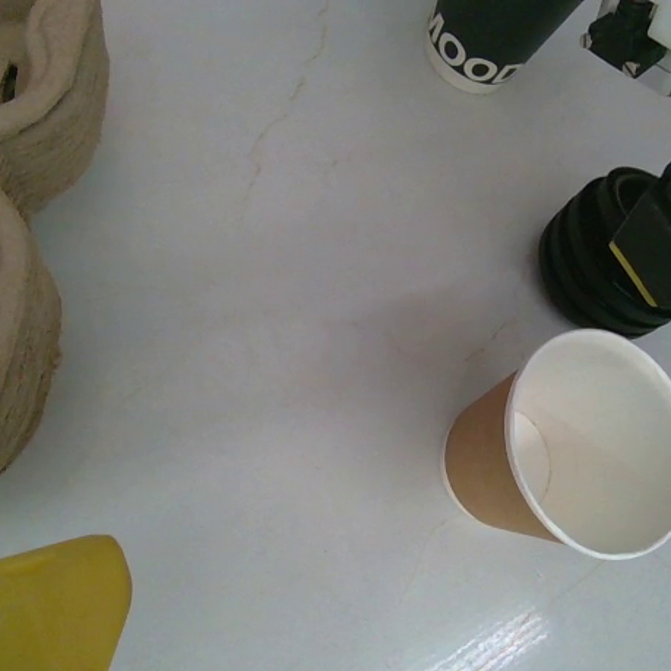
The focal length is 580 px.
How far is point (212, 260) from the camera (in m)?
0.278
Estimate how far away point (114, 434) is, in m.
0.242
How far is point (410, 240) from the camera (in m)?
0.321
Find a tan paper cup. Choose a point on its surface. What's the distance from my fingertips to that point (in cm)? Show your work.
Where the fingertips would meet: pixel (413, 563), depth ≈ 9.4 cm
Tan paper cup: pixel (573, 453), depth ≈ 29.6 cm
Forward = object depth − fingertip depth = 29.6 − 9.4 = 20.2 cm
Right of the fingertips ≈ 8.6 cm
Down from the fingertips ≈ 1.9 cm
Distance = √(forward² + right² + down²) = √(20.2² + 8.6² + 1.9²) = 22.0 cm
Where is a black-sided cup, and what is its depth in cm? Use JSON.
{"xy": [480, 40], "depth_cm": 32.5}
